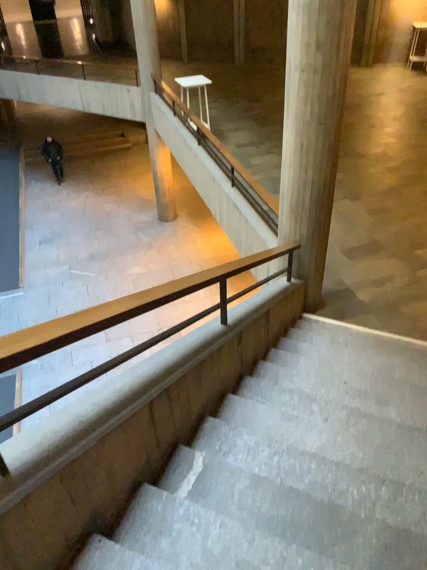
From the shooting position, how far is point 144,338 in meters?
2.12

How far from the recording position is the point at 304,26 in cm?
374

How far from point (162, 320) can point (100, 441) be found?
677mm

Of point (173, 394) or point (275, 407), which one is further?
point (275, 407)

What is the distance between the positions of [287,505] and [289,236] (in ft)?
10.0

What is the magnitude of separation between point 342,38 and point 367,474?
3.23 meters

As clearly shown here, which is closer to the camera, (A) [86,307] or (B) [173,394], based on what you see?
(A) [86,307]

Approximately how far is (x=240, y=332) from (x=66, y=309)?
1689 millimetres

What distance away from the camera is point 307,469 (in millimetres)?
2395

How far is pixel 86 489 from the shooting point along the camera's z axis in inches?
66.9

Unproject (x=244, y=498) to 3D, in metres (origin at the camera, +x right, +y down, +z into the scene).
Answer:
(0.14, 0.98, 2.11)

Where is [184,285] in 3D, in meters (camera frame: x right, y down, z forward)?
(-0.14, 0.03, 2.37)

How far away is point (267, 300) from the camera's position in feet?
12.7

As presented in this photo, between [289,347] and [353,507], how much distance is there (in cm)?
204

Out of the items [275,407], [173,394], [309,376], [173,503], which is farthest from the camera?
[309,376]

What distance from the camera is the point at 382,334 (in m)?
4.79

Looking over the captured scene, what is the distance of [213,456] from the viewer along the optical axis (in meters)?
2.39

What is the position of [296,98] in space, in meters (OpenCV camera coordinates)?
(0.72, -1.56, 4.09)

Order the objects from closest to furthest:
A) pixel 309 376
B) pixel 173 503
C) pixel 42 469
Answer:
pixel 42 469 < pixel 173 503 < pixel 309 376

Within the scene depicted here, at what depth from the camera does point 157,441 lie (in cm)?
223

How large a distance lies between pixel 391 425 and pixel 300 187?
2.41 m

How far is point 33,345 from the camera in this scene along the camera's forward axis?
1393 millimetres

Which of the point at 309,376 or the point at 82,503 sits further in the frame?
the point at 309,376
